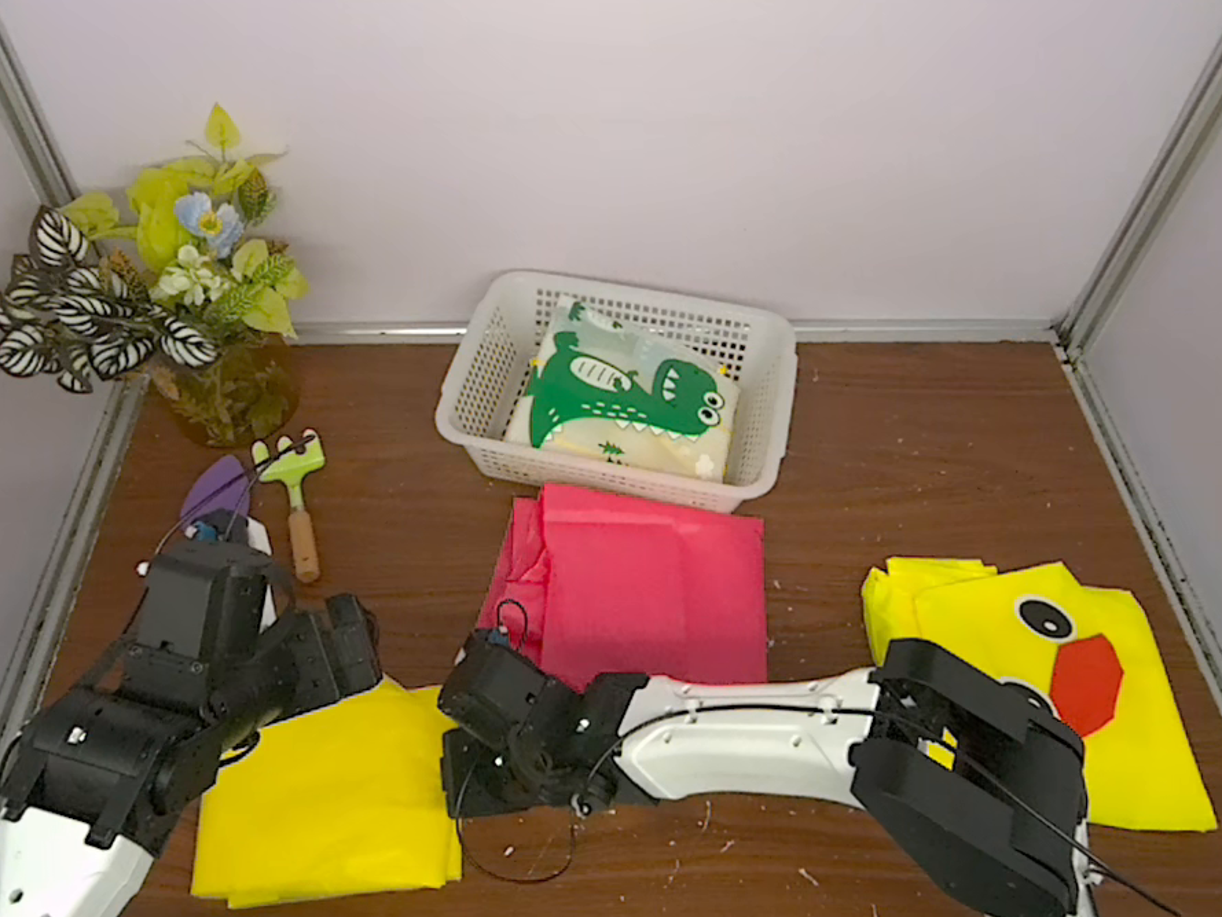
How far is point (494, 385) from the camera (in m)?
1.135
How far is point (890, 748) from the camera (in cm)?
49.3
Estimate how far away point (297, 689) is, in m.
0.662
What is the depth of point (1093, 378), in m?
1.254
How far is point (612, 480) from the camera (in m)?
1.016
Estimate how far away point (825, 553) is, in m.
1.016
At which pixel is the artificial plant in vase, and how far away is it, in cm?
(182, 278), 96.7 cm
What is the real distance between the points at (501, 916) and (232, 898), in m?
0.219
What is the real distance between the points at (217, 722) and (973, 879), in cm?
39.7
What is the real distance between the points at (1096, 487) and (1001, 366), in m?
0.194
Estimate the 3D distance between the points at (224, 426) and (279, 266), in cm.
22.9
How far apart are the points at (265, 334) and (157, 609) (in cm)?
49.4
